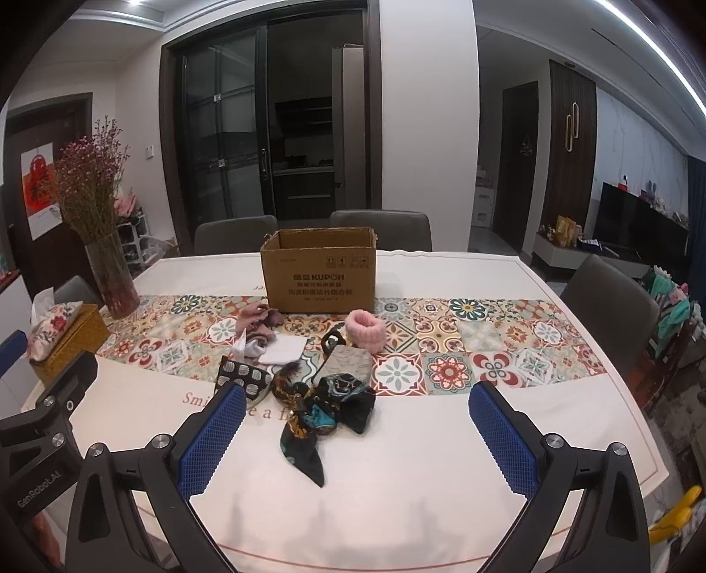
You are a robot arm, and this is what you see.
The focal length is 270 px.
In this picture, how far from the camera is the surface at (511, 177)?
2.818 meters

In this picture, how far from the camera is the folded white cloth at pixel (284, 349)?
0.493 meters

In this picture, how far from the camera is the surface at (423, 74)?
1.119 meters

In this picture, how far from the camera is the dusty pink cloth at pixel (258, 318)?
0.530 meters

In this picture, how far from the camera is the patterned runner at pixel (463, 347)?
0.491 meters

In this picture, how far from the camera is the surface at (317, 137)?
3.243 meters

